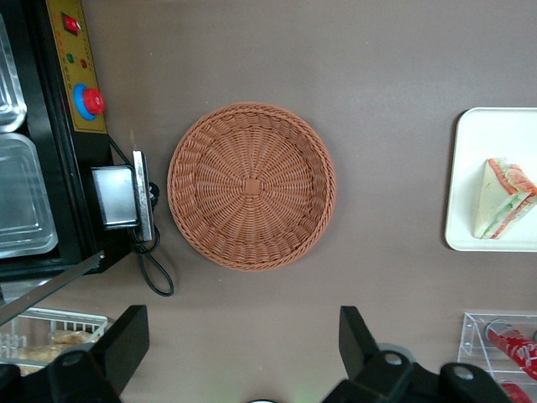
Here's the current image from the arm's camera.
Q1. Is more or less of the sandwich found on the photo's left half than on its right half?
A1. less

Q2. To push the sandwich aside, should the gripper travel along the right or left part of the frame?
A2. right

